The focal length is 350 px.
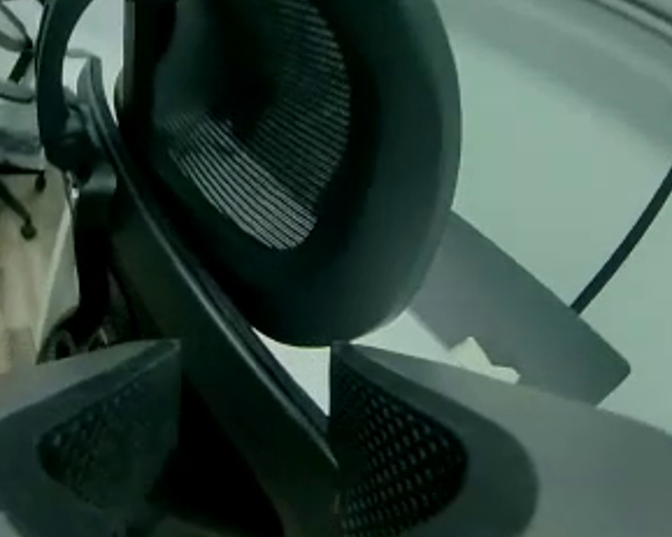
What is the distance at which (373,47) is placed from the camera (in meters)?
0.098

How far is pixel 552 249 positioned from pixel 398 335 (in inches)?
21.23

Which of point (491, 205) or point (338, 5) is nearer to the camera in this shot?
point (338, 5)

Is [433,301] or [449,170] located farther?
[433,301]

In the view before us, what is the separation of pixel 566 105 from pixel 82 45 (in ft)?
5.716

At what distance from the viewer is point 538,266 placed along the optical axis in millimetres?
969

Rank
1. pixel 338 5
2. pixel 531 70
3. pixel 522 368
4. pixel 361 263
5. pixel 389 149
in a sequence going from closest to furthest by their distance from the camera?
pixel 338 5, pixel 389 149, pixel 361 263, pixel 522 368, pixel 531 70

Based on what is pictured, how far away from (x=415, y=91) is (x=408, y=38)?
0.057ft

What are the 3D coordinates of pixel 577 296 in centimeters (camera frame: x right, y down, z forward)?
(65.7, 10.1, 92.7)

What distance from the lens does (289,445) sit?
0.140 meters

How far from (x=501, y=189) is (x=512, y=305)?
0.409m

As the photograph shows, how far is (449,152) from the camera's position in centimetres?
12.1

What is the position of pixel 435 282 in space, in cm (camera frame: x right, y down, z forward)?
(22.1, 3.4, 80.4)

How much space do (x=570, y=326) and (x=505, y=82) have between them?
0.692 m

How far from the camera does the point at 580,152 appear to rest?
0.867 metres

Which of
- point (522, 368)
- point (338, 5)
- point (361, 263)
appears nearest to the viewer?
point (338, 5)

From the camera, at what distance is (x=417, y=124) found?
11.1 cm

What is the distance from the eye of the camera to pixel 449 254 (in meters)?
0.779

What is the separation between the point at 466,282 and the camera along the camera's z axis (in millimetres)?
769

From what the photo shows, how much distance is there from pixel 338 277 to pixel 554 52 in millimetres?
1118

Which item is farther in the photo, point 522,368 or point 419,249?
point 522,368

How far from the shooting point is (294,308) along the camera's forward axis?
0.156 meters

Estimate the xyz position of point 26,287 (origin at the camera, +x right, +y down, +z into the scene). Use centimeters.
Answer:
(-106.8, 13.0, 97.1)
